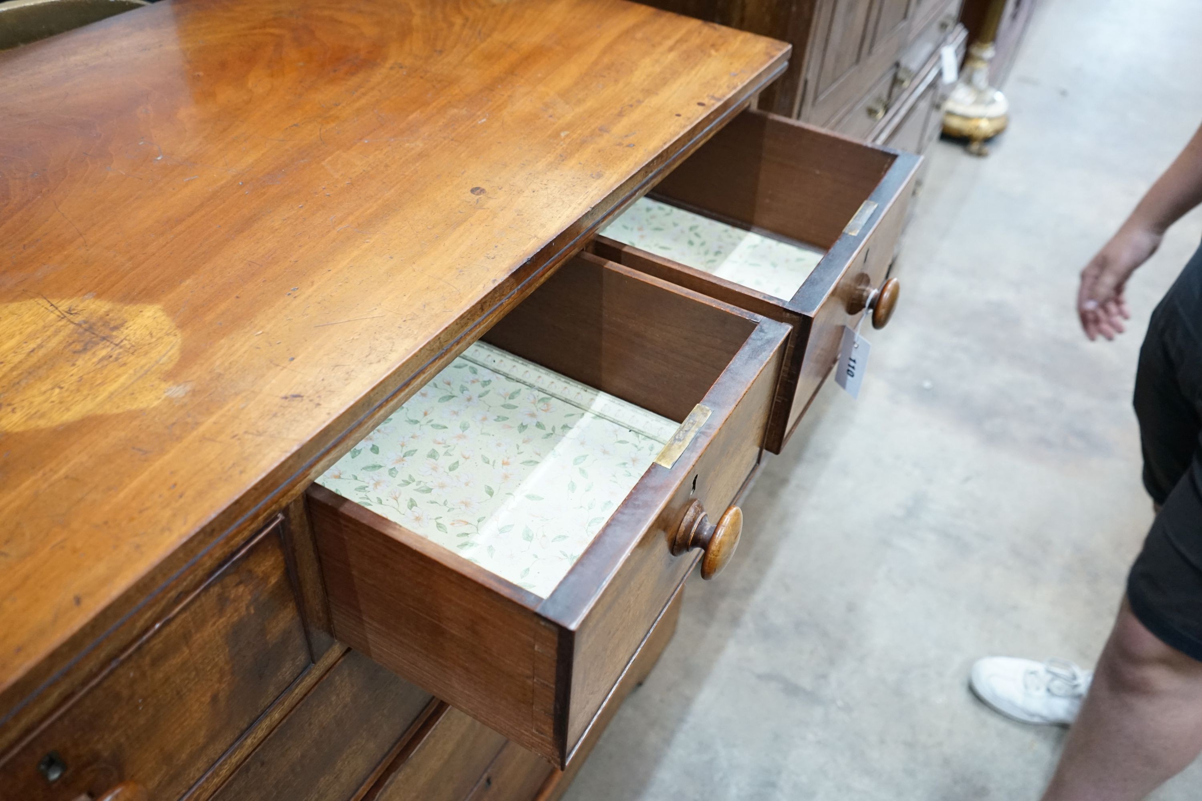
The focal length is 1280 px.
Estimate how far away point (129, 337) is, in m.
0.93
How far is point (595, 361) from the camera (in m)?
1.22
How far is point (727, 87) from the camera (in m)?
1.26
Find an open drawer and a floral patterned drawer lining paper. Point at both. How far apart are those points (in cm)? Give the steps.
Open drawer: at (549, 496), depth ≈ 113.7 cm
Floral patterned drawer lining paper: at (505, 465), depth ≈ 116.1 cm
Difference in the image plane ≈ 4.9 cm
Depth difference = 116.1 − 113.7 = 2.4 cm
Distance = √(difference in the image plane² + depth difference²) = √(4.9² + 2.4²) = 5.5 cm
